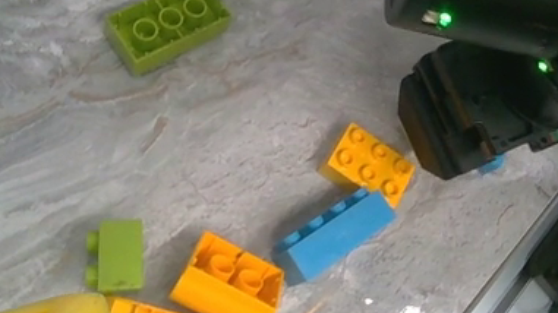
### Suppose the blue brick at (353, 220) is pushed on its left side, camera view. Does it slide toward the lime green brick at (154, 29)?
No

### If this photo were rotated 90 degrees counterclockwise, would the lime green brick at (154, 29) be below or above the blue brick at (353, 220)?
Below

